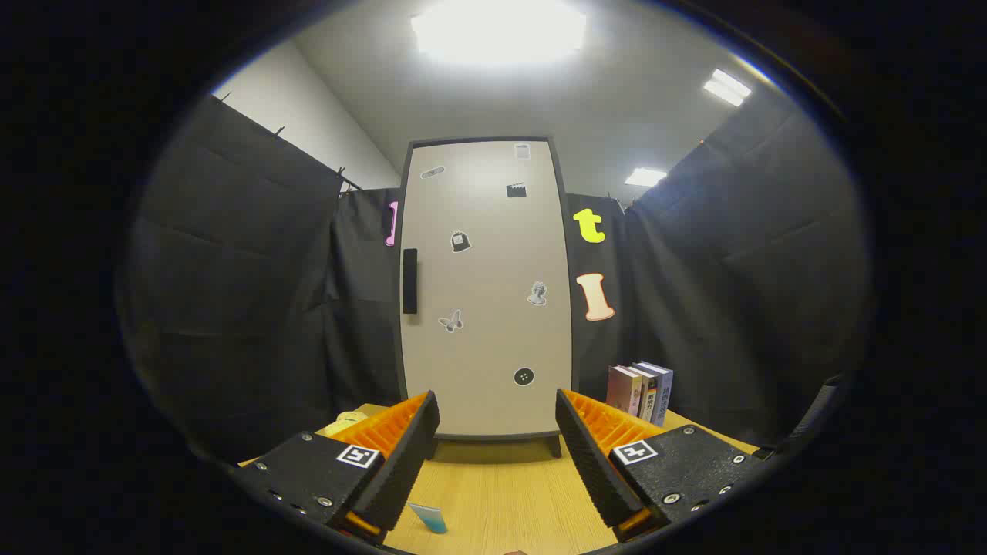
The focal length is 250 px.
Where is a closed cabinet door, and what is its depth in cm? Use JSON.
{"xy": [486, 293], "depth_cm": 48.9}
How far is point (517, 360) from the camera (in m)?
0.474
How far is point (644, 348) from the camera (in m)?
1.123
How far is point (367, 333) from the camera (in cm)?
106.9
